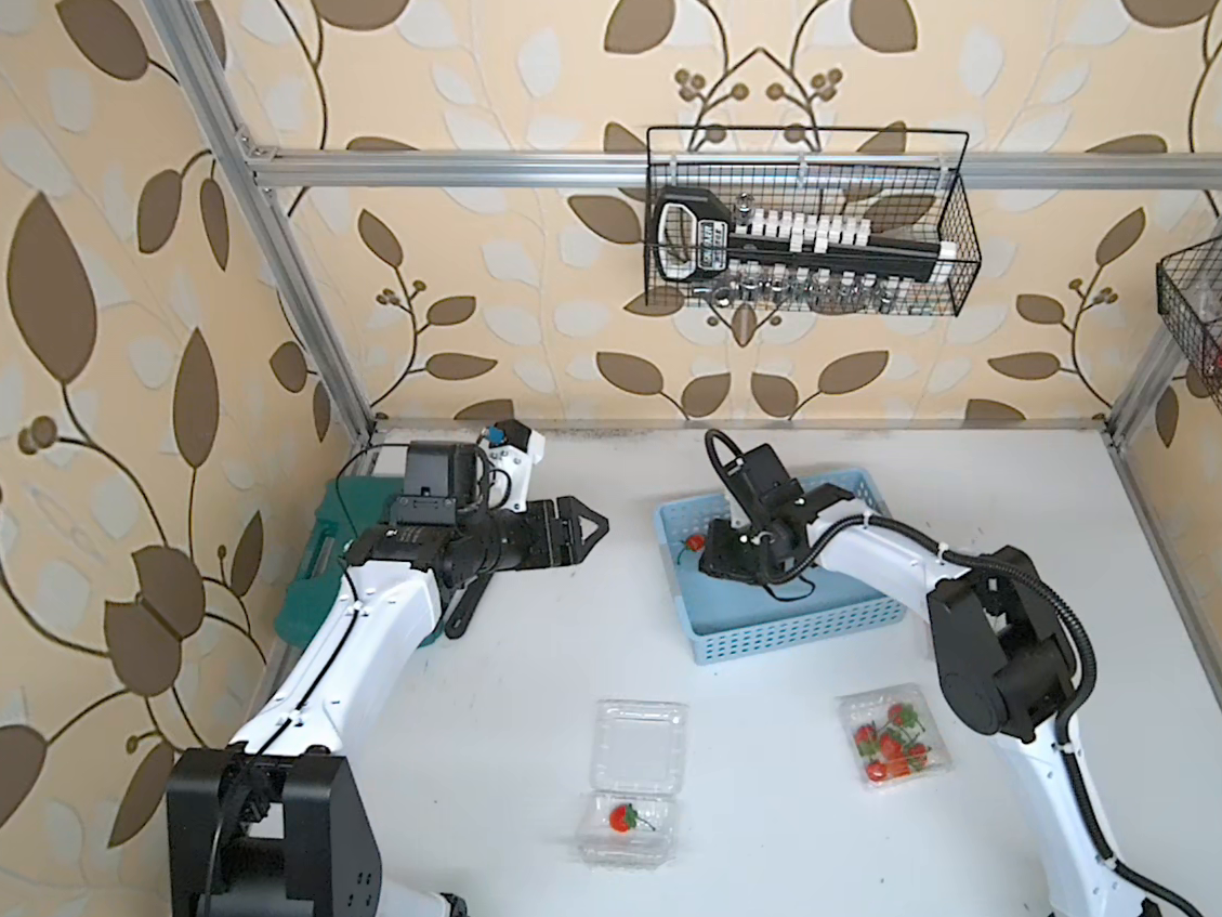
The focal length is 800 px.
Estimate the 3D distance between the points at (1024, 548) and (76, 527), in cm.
107.7
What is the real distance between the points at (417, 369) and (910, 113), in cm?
76.6
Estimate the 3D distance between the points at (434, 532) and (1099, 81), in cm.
85.3
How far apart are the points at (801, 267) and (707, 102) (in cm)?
21.9
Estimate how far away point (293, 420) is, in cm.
114.2
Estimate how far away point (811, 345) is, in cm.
115.8
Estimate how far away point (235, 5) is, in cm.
83.0
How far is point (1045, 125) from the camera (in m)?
0.912
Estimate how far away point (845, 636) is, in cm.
99.1
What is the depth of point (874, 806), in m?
0.864
